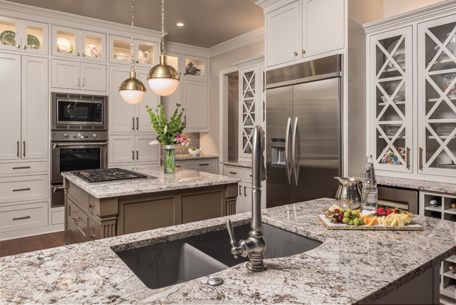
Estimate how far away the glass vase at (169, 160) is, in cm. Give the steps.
Opposite edges: (169, 144), (169, 173)
Real size ≈ 27.5 cm
Size in the image = 173 - 144 = 29 px
Focal length ≈ 310 px
Distance = focal length × real size / size in the image = 310 × 27.5 / 29 = 294.0 cm
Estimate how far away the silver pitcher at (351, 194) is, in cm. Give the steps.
Opposite edges: (350, 177), (350, 209)
Real size ≈ 14.7 cm
Size in the image = 209 - 177 = 32 px
Distance = focal length × real size / size in the image = 310 × 14.7 / 32 = 142.4 cm
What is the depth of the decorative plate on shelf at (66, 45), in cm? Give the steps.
Opposite edges: (56, 45), (73, 45)
Real size ≈ 22.9 cm
Size in the image = 73 - 56 = 17 px
Distance = focal length × real size / size in the image = 310 × 22.9 / 17 = 417.6 cm
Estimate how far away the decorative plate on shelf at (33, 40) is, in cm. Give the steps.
Opposite edges: (33, 35), (33, 48)
Real size ≈ 17.6 cm
Size in the image = 48 - 35 = 13 px
Distance = focal length × real size / size in the image = 310 × 17.6 / 13 = 419.7 cm
